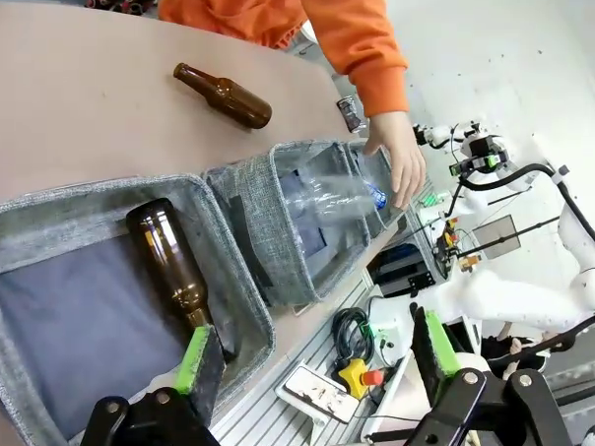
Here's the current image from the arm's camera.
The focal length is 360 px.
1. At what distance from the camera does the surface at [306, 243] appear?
Roughly 0.640 metres from the viewpoint.
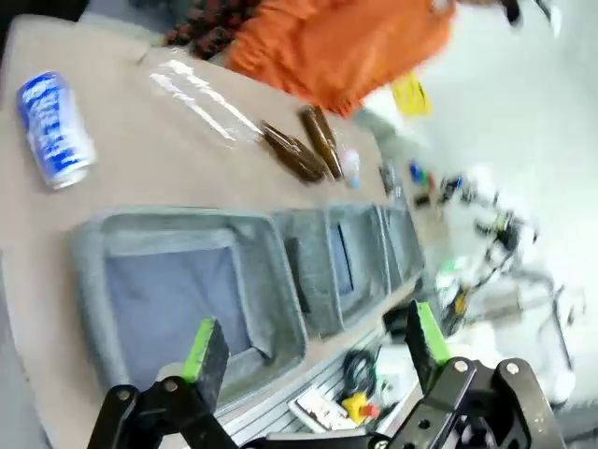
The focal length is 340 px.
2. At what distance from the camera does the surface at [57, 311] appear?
Roughly 0.281 metres from the viewpoint.
